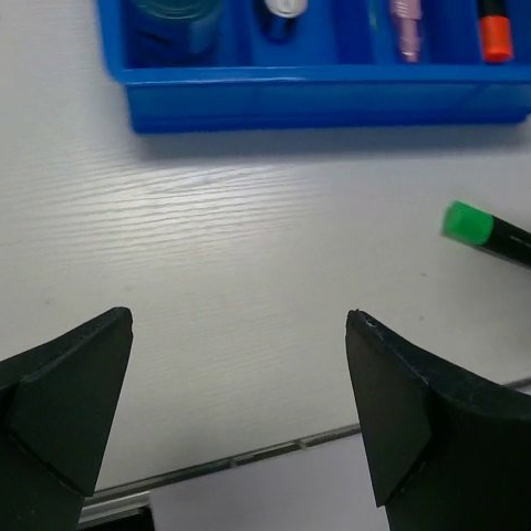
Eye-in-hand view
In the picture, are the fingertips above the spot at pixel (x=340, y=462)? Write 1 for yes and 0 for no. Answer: 1.
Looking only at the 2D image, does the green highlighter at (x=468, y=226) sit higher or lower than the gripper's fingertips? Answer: In the 2D image, the green highlighter at (x=468, y=226) appears higher than the gripper's fingertips.
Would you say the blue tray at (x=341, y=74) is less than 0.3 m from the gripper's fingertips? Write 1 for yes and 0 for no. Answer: 1
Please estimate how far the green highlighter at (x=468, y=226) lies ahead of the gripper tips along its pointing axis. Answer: 163 mm along the approach axis.
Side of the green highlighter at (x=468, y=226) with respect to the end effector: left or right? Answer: I'm going with right.
